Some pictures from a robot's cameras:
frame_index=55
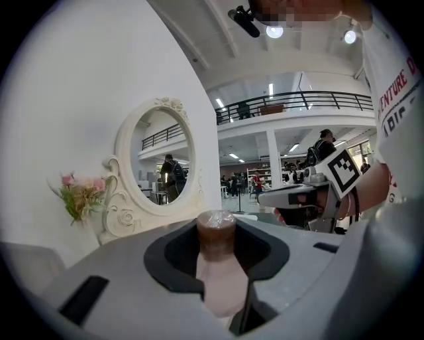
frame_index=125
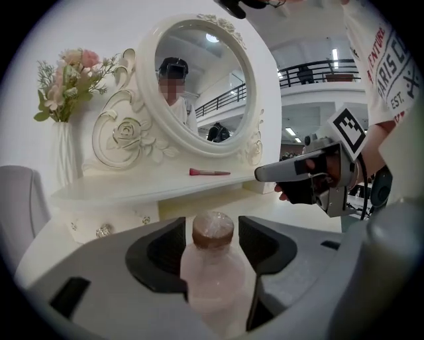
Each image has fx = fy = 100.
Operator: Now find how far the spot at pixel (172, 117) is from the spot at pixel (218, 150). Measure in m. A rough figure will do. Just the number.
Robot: 0.2
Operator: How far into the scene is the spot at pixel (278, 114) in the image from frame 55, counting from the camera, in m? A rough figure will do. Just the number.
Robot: 2.5
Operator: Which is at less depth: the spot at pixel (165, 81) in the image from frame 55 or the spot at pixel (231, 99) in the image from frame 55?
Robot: spot at pixel (165, 81) in the image from frame 55
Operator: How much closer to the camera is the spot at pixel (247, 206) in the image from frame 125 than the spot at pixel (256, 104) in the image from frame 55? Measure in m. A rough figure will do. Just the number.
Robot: 2.7
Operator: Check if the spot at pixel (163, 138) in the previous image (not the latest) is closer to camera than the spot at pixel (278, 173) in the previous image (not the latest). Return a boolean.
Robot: true
